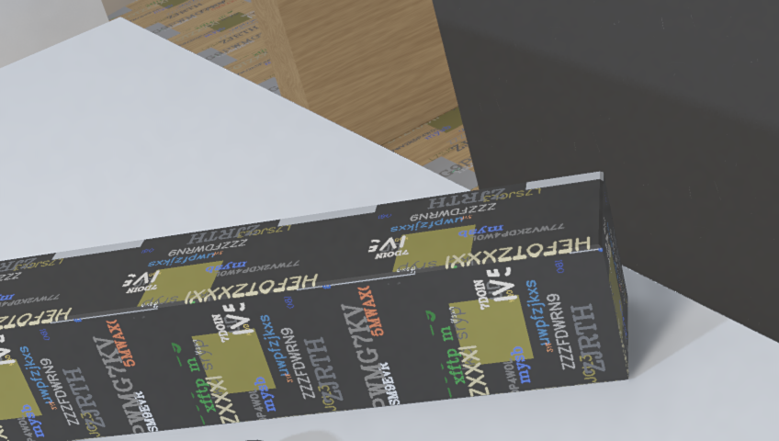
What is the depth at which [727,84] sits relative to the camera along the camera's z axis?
63.9 centimetres

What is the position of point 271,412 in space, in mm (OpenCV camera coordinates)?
(-33, 53, 370)

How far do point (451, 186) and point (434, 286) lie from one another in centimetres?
12.8

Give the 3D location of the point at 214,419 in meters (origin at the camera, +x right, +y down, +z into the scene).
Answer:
(-0.049, 0.056, 0.374)

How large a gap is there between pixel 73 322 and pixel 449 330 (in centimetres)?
10.3

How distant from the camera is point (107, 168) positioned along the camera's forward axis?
0.556 meters

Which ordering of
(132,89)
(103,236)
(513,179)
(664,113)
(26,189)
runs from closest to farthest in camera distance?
(103,236), (26,189), (132,89), (664,113), (513,179)

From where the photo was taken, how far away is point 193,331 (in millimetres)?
359

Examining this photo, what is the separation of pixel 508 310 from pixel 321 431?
0.207ft

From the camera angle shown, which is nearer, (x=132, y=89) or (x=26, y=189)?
(x=26, y=189)

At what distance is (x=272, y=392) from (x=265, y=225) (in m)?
0.048

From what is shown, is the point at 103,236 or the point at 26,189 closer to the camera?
the point at 103,236

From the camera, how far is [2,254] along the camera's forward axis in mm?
509

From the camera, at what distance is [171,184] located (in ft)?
1.726

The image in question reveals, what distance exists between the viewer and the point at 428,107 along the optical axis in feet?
8.215

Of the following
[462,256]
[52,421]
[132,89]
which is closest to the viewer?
[462,256]

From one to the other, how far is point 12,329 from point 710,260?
0.446 m

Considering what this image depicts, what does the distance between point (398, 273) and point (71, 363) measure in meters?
0.099

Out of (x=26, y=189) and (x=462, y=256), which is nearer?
(x=462, y=256)

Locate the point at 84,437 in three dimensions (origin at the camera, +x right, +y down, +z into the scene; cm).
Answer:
(-8.8, 6.3, 38.5)

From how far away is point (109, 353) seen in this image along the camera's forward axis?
36.8 cm

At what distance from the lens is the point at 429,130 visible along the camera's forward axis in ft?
8.158

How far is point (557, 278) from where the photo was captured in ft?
1.096
